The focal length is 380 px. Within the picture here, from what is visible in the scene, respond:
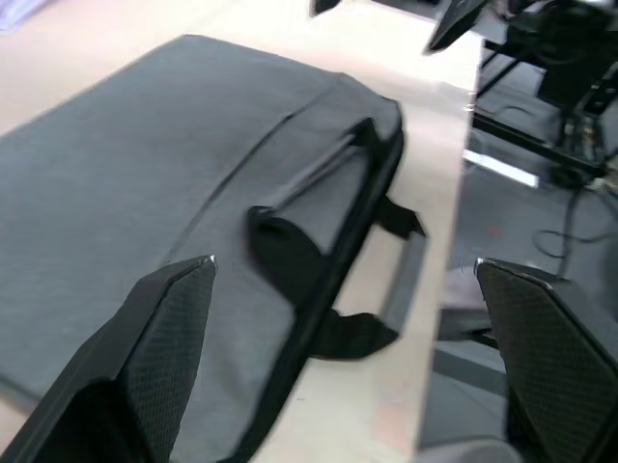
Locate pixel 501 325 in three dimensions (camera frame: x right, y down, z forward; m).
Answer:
(0.046, 0.023, 0.089)

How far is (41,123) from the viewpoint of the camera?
0.320 meters

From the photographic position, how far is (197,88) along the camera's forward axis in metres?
0.367

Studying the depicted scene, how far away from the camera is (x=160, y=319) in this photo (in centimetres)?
6.7

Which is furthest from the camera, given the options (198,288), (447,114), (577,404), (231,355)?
(447,114)

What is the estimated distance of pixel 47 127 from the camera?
1.042 feet

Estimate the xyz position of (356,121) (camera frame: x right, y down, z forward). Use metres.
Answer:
(0.047, -0.101, 0.357)

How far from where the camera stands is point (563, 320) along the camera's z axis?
68mm

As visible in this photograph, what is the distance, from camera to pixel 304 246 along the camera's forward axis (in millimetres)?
273

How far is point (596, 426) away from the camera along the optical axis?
0.197 feet

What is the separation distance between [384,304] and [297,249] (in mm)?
72

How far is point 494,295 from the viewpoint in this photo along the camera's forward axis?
0.303 ft

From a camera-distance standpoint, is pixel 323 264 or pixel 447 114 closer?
pixel 323 264

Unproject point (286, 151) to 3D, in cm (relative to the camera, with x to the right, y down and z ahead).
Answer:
(-1.7, -6.4, 31.9)

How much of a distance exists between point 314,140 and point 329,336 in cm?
17.0

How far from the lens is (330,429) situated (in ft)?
0.689

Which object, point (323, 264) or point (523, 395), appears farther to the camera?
point (323, 264)

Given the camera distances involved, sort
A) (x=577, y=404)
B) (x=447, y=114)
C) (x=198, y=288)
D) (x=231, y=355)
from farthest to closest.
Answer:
(x=447, y=114) → (x=231, y=355) → (x=198, y=288) → (x=577, y=404)

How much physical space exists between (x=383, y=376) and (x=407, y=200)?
0.521 ft

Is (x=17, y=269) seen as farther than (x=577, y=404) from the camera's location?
Yes

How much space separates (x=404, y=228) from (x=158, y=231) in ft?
0.615

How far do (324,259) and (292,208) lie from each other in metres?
0.046

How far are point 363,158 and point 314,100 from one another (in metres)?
0.077
